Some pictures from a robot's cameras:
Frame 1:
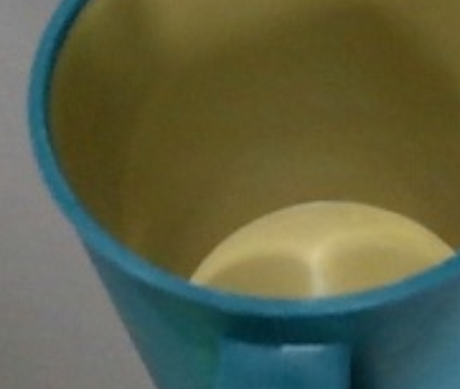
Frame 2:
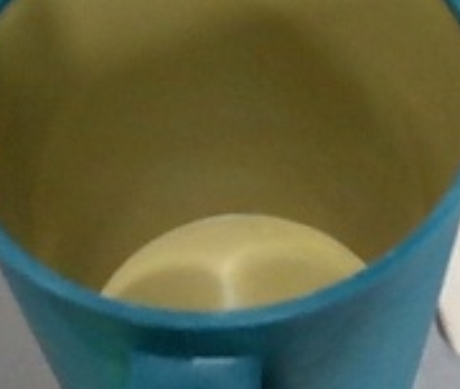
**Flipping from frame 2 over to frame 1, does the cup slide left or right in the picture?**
right

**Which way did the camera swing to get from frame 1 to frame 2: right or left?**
right

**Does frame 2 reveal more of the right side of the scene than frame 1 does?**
yes

